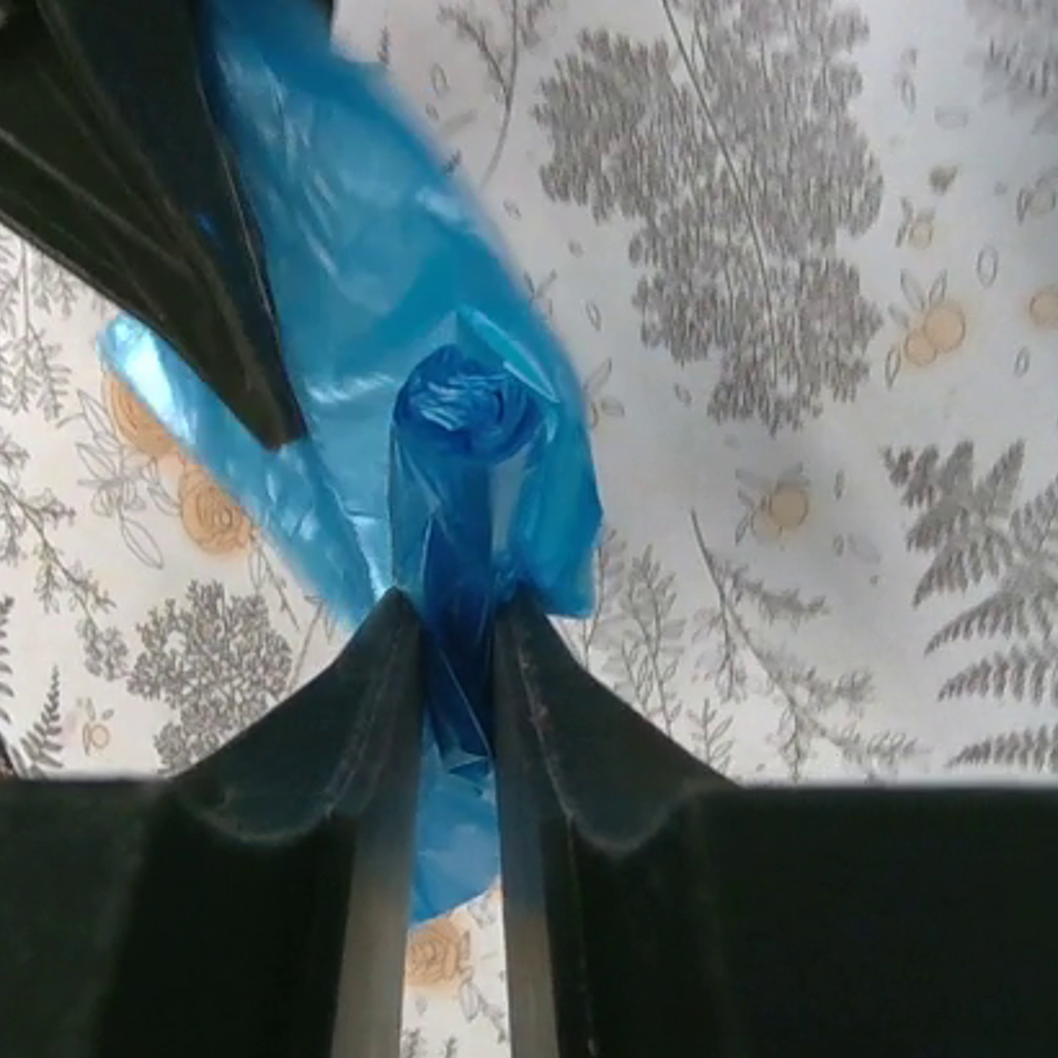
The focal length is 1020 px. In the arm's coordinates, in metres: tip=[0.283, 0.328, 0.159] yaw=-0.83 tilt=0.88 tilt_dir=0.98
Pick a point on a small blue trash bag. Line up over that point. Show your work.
Small blue trash bag: at (442, 483)
Where the gripper would land: (458, 606)
Gap right in the picture ≈ 0.002 m
Gap up in the picture ≈ 0.018 m
Picture right, in the arm's axes = (cos(yaw), sin(yaw)) = (cos(-0.83), sin(-0.83)) = (0.675, -0.738)
Picture up, in the arm's axes = (-sin(yaw), cos(yaw)) = (0.738, 0.675)
Move = gap right · picture right + gap up · picture up = 0.002 · (0.675, -0.738) + 0.018 · (0.738, 0.675) = (0.015, 0.011) m
Target = tip + move = (0.283, 0.328) + (0.015, 0.011) = (0.298, 0.339) m
Length of the move = √(0.015² + 0.011²) = 0.019 m
Lined up before the move (within 0.02 m)? 0.019 < 0.02, so yes
